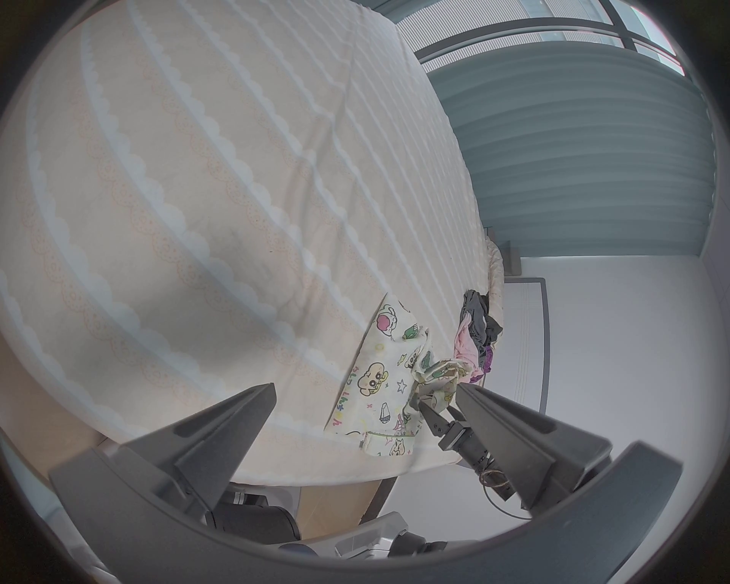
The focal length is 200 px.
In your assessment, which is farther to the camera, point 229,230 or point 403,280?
point 403,280

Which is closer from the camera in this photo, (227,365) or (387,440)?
(227,365)

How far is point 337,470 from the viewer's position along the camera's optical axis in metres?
0.23

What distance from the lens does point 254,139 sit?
148 millimetres

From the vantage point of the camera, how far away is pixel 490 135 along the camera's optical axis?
0.94 metres

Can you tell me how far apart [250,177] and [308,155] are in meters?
0.08

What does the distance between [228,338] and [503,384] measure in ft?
4.80

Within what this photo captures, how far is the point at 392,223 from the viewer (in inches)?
13.06

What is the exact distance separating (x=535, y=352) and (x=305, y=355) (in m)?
1.51

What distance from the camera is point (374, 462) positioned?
0.954ft

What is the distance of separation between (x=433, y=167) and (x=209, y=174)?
59.0cm

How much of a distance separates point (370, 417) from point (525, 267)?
1967mm

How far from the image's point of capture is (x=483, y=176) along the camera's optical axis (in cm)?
118.7

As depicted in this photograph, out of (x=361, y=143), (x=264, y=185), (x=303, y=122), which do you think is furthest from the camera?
(x=361, y=143)

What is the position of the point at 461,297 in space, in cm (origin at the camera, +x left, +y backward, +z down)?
(-35.0, -67.0, 1.8)

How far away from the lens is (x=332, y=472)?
0.714 feet

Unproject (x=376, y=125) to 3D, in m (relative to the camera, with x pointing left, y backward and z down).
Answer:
(-0.023, -0.302, -0.313)

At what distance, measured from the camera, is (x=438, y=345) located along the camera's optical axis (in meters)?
0.50

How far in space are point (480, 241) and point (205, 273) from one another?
1229 millimetres

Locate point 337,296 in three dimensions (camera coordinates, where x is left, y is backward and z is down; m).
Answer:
(0.032, -0.238, 0.005)

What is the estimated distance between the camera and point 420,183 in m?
0.43

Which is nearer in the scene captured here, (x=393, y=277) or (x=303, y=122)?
(x=303, y=122)

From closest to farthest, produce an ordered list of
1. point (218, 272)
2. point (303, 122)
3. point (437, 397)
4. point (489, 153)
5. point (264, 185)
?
point (218, 272) → point (264, 185) → point (303, 122) → point (437, 397) → point (489, 153)
